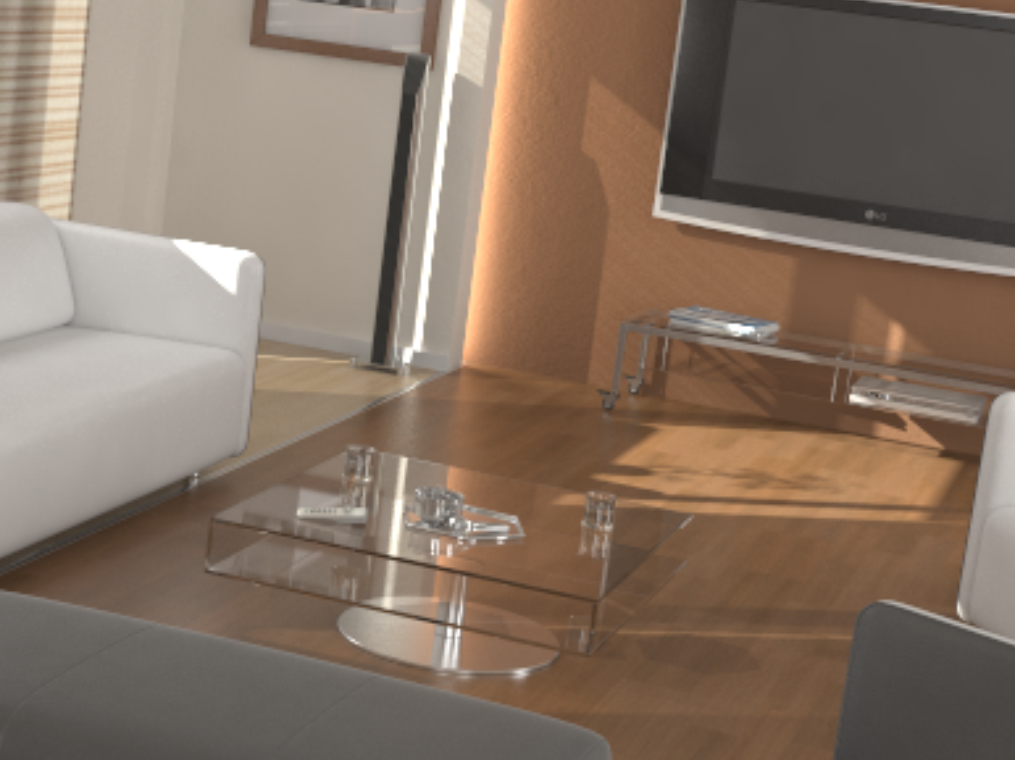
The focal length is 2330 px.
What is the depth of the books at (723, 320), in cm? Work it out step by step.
Edge pixels: (668, 311), (778, 330)
Physical size ≈ 40.0 cm
Apparent size = √((778 - 668)² + (330 - 311)²) = 112 px
Distance from the camera = focal length · physical size / apparent size = 2330 · 40.0 / 112 = 832.1 cm
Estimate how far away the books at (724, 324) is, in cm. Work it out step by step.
Edge pixels: (669, 314), (778, 333)
Physical size ≈ 39.9 cm
Apparent size = √((778 - 669)² + (333 - 314)²) = 111 px
Distance from the camera = focal length · physical size / apparent size = 2330 · 39.9 / 111 = 837.5 cm
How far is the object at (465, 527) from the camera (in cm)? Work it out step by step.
Edge pixels: (405, 524), (522, 529)
Physical size ≈ 27.2 cm
Apparent size = √((522 - 405)² + (529 - 524)²) = 117 px
Distance from the camera = focal length · physical size / apparent size = 2330 · 27.2 / 117 = 541.7 cm
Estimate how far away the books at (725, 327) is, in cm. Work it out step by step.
Edge pixels: (670, 322), (778, 333)
Physical size ≈ 39.0 cm
Apparent size = √((778 - 670)² + (333 - 322)²) = 109 px
Distance from the camera = focal length · physical size / apparent size = 2330 · 39.0 / 109 = 833.7 cm
